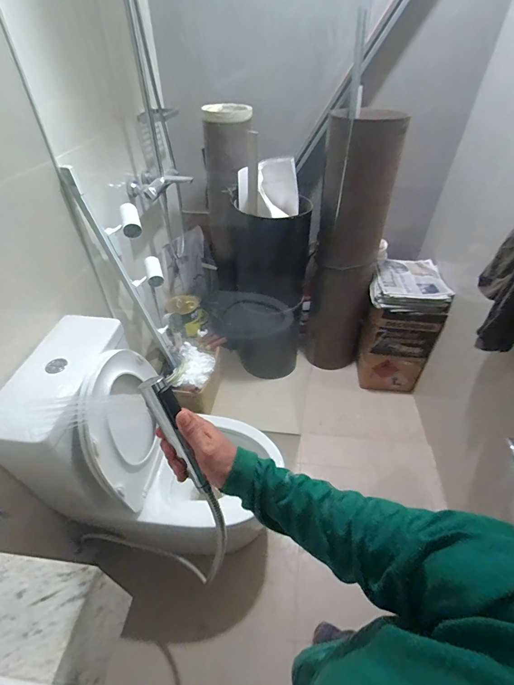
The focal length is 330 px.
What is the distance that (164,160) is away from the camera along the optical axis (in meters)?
1.52

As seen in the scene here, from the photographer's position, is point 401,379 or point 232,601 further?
point 401,379

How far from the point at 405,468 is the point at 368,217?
112.0cm

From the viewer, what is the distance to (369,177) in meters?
1.36

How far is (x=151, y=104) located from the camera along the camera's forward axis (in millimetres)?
1238

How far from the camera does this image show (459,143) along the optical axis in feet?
4.88

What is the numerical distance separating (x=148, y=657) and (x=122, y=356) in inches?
38.67

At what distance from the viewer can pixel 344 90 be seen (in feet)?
4.51

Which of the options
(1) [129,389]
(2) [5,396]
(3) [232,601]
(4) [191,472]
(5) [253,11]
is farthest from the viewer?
(5) [253,11]

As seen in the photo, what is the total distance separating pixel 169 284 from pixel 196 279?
0.17m

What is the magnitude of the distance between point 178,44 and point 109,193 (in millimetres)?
741

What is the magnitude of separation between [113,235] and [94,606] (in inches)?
38.83

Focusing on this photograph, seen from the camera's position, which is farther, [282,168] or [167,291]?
[167,291]

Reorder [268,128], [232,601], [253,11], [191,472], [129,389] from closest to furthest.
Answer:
[191,472]
[129,389]
[232,601]
[253,11]
[268,128]

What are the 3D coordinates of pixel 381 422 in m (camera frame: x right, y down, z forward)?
(0.651, 0.421, 1.735)

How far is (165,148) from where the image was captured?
4.955ft

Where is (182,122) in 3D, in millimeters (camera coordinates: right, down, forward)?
(-358, -1051, 1584)

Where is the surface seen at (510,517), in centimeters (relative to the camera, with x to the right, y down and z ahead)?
(80.2, 55.3, 104.6)

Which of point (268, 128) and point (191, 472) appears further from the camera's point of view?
point (268, 128)

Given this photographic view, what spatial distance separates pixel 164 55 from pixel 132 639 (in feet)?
7.32

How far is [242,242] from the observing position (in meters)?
1.75

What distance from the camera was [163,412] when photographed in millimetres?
402

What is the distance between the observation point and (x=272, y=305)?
1682 mm
